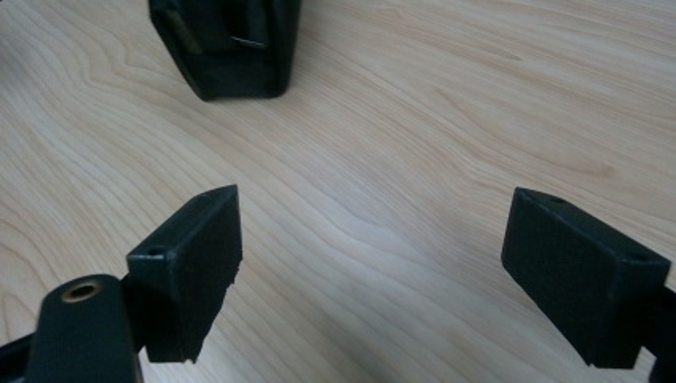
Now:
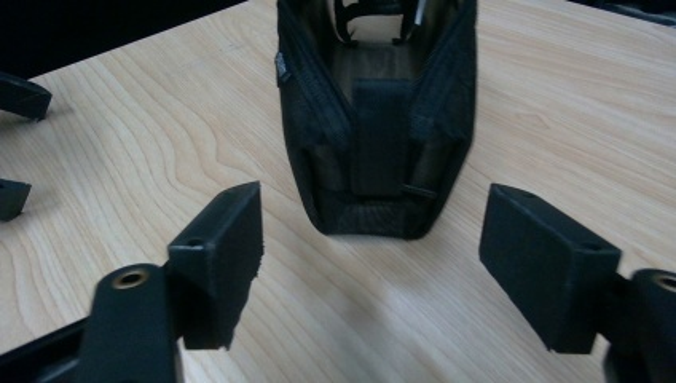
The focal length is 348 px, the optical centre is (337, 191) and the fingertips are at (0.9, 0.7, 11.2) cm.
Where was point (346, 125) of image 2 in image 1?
out of view
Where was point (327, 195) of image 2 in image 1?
[196, 61]
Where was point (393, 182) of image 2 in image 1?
[219, 29]
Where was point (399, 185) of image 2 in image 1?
[227, 34]
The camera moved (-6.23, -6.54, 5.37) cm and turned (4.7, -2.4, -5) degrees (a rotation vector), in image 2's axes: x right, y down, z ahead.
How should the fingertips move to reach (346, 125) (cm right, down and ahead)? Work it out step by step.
In image 1: out of view, so can't triangulate
Depth ≈ 12.7 cm
Right of the camera = (x − centre x) × depth ÷ focal length = (346 − 337) × 12.7 ÷ 348 = 0.3 cm
Down from the camera = (y − centre y) × depth ÷ focal length = (125 − 191) × 12.7 ÷ 348 = -2.4 cm
From the fingertips = (right, down, depth) − fingertips = (0.3, -2.4, 12.7) − (0.9, 0.7, 11.2) = (-0.6, -3.1, 1.5) cm
Between the fingers? no
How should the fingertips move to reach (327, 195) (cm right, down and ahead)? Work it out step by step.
In image 1: (196, 61)
Lens distortion: small
Corrected for the turn = (196, 61) rotated by (-4.7, 2.4, 5) degrees = (226, 84)
Shift in y = 84 − 195 = -111 px
Pixels from centre = 84 − 191 = -107 px
Depth = (focal length × move down − pixels from centre × move ahead) ÷ shift = (348 × (-6.54) − (-107) × 5.37) ÷ (-111) = (-2275.92 − (-574.59)) ÷ (-111) = -1701.33 ÷ (-111) = 15.3 cm
Right of the camera = (x − centre x) × depth ÷ focal length = (327 − 337) × 15.3 ÷ 348 = -0.4 cm
Down from the camera = (y − centre y) × depth ÷ focal length = (195 − 191) × 15.3 ÷ 348 = 0.2 cm
From the fingertips = (right, down, depth) − fingertips = (-0.4, 0.2, 15.3) − (0.9, 0.7, 11.2) = (-1.3, -0.5, 4.1) cm
Between the fingers? no
